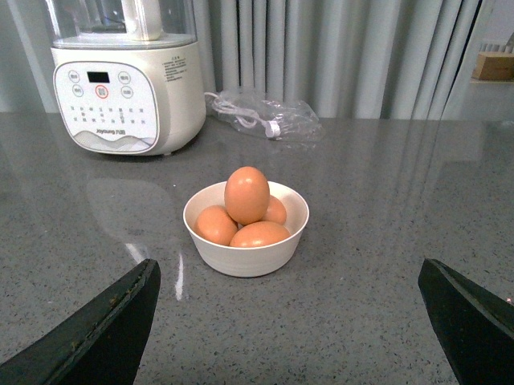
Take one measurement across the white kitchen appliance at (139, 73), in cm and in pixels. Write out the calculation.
Real span ≈ 20.8 cm
Edges: (54, 81), (199, 68)
Span in the image = √((199 - 54)² + (81 - 68)²) = 146 px
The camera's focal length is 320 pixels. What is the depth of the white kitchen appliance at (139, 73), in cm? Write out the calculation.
Depth = focal length × real span / span in the image = 320 × 20.8 / 146 = 45.6 cm
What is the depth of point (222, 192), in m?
0.340
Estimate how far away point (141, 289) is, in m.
0.087
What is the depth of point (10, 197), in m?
0.408
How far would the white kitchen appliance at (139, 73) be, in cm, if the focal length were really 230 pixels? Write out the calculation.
Depth = focal length × real span / span in the image = 230 × 20.8 / 146 = 32.8 cm
